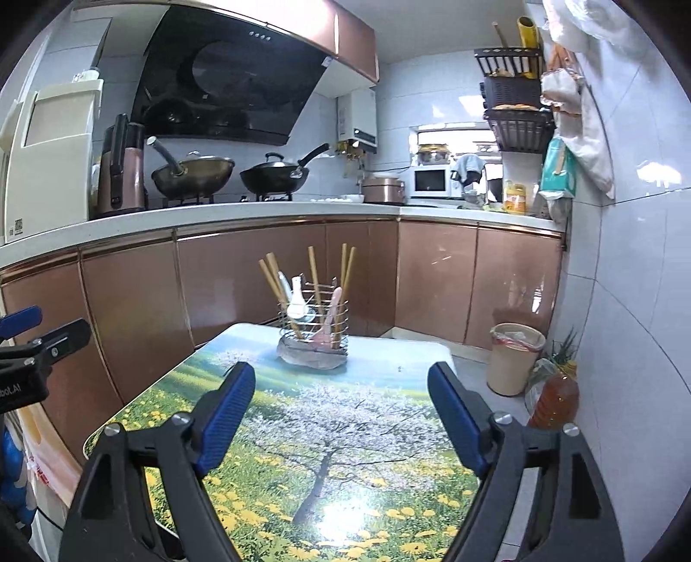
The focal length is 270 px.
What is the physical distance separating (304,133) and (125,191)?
1287mm

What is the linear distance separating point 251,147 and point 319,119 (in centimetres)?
60.7

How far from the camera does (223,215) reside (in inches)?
25.21

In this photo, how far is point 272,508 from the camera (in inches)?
8.86

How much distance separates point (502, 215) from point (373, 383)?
3.407ft

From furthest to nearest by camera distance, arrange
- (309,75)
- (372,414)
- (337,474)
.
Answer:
(309,75)
(372,414)
(337,474)

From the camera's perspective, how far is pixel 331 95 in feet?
4.901

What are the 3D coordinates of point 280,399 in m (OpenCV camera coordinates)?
(-0.108, 0.189, 0.431)

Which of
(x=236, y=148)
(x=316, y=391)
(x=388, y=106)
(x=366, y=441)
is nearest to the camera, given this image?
(x=366, y=441)

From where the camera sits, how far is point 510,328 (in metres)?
1.079

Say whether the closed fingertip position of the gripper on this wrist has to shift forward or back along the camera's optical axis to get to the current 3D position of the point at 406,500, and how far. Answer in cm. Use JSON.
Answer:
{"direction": "forward", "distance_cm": 10.7}

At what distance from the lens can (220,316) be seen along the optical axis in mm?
701

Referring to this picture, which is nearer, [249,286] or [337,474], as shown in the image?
[337,474]

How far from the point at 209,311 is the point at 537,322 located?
138.3 centimetres

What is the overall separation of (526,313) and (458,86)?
164.1 centimetres

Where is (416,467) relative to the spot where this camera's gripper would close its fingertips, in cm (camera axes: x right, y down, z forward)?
(9.8, 19.7, 15.7)

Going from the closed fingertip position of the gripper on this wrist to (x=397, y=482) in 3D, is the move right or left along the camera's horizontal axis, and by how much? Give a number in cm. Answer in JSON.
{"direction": "right", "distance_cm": 6.9}

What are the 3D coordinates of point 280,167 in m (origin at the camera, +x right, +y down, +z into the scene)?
(-0.246, -0.498, 0.966)

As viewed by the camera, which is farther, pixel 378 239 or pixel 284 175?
pixel 378 239

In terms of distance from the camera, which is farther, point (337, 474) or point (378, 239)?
point (378, 239)

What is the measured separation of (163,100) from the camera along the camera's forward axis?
66.6 cm

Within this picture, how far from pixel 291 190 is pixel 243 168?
36.3 centimetres

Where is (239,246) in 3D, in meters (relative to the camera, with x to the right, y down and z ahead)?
(-0.293, -0.128, 0.712)

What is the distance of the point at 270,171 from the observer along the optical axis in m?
0.972

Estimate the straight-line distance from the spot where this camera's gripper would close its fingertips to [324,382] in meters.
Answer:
0.381

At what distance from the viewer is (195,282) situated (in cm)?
62.3

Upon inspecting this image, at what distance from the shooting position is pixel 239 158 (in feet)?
3.833
